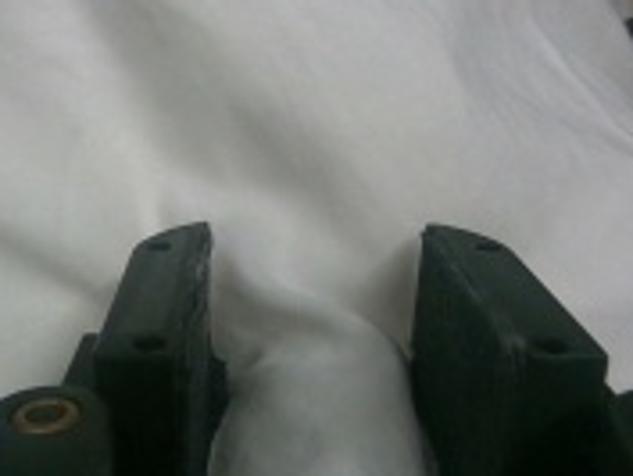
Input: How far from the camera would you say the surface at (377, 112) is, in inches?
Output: It's about 4.7 in away.
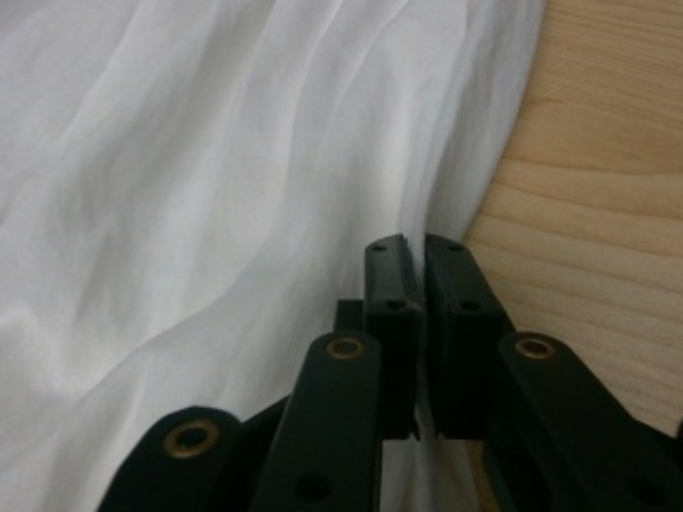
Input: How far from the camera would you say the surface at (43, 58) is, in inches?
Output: It's about 7.9 in away.
